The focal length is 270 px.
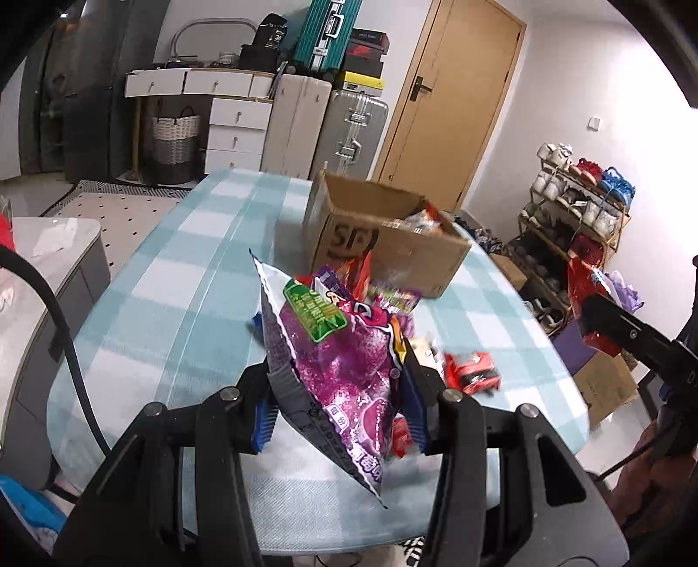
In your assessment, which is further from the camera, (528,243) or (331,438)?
(528,243)

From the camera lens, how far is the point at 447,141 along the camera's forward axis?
2.333 m

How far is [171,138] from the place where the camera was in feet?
4.640

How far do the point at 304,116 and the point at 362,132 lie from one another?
0.408 m

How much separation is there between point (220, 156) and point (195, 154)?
11.10 inches

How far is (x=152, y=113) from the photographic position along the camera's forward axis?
1.396m

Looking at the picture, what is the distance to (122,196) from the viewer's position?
142.0 centimetres

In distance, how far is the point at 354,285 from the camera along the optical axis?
1.019 feet

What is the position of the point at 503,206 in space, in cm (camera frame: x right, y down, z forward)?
(162.1, -70.3, 228.8)

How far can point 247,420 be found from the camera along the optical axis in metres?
0.067

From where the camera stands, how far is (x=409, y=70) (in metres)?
1.846

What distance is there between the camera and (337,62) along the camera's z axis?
1.415 metres

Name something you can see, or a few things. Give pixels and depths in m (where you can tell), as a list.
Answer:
- red pack (473, 370): 0.292 m
- purple snack bag (340, 353): 0.093 m
- open cardboard box (383, 235): 0.359 m
- grey cabinet (48, 279)
- shoe rack (579, 196)
- door (453, 96): 2.027 m

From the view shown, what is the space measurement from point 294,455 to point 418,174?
2.769 meters

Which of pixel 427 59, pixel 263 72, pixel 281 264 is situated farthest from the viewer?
pixel 427 59

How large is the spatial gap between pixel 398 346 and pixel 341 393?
2.9 centimetres

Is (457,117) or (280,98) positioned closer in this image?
(280,98)

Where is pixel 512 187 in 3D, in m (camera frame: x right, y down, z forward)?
(1.686, -0.876, 2.176)
